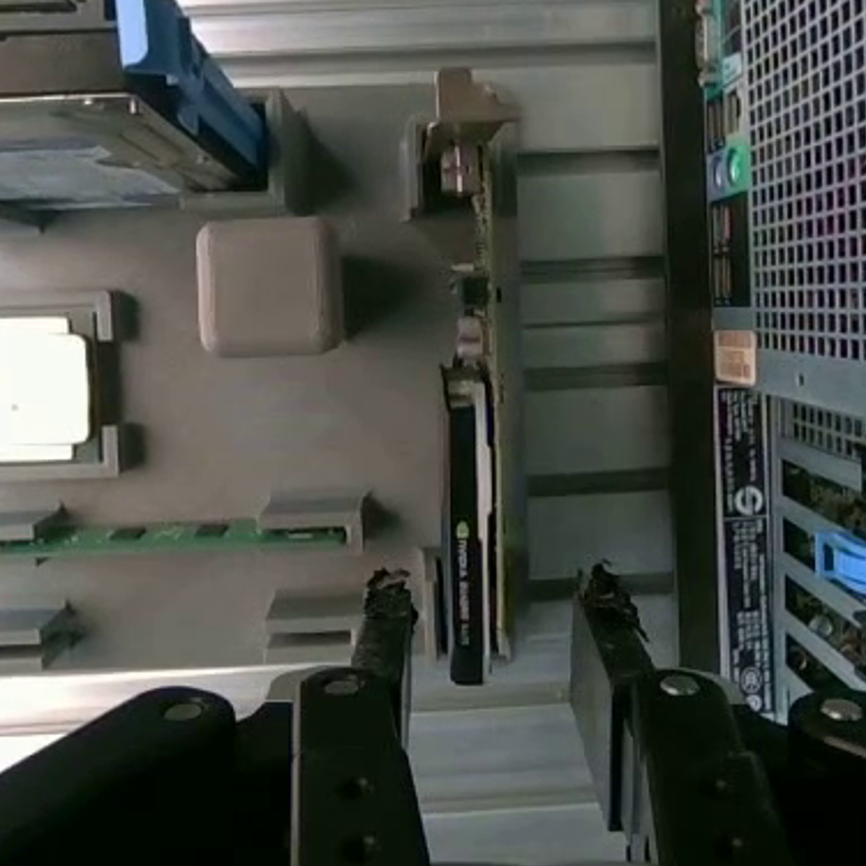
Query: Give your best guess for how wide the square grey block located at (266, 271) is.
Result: Roughly 2.9 centimetres
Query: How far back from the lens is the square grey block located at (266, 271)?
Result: Roughly 18.9 centimetres
